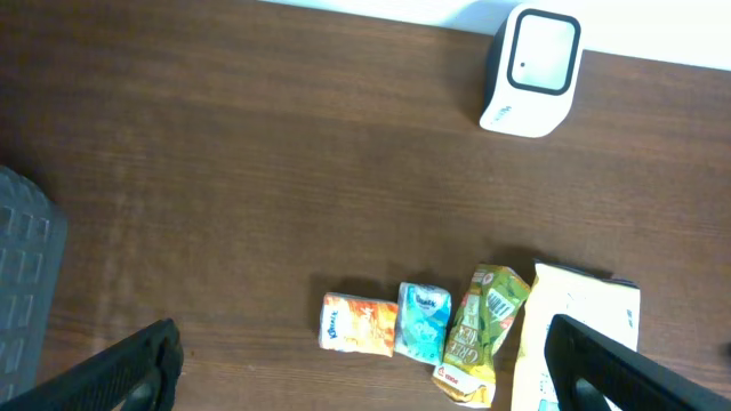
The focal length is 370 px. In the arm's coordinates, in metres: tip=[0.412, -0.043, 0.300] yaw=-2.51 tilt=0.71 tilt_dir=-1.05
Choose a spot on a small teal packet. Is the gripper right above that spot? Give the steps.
Small teal packet: pixel (425, 300)
Going straight down, the gripper lands at: (337, 311)
Gap right in the picture: about 0.088 m
Gap up in the picture: about 0.010 m
Picture right, in the arm's axes = (cos(yaw), sin(yaw)) = (cos(-2.51), sin(-2.51)) = (-0.807, -0.590)
Picture up, in the arm's axes = (-sin(yaw), cos(yaw)) = (0.590, -0.807)
Move = gap right * picture right + gap up * picture up = 0.088 * (-0.807, -0.590) + 0.010 * (0.590, -0.807) = (-0.065, -0.060) m
New position = tip + move = (0.412, -0.043) + (-0.065, -0.060) = (0.347, -0.103) m
Length of the move = sqrt((-0.065)^2 + (-0.060)^2) = 0.088 m
Lined up (within 0.02 m)? 0.088 >= 0.02, so no
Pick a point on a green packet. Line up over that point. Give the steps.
Green packet: pixel (498, 291)
Going straight down, the gripper lands at: (337, 311)
Gap right in the picture: about 0.154 m
Gap up in the picture: about 0.019 m
Picture right, in the arm's axes = (cos(yaw), sin(yaw)) = (cos(-2.51), sin(-2.51)) = (-0.807, -0.590)
Picture up, in the arm's axes = (-sin(yaw), cos(yaw)) = (0.590, -0.807)
Move = gap right * picture right + gap up * picture up = 0.154 * (-0.807, -0.590) + 0.019 * (0.590, -0.807) = (-0.113, -0.106) m
New position = tip + move = (0.412, -0.043) + (-0.113, -0.106) = (0.299, -0.149) m
Length of the move = sqrt((-0.113)^2 + (-0.106)^2) = 0.155 m
Lined up already (within 0.02 m)? 0.155 >= 0.02, so no
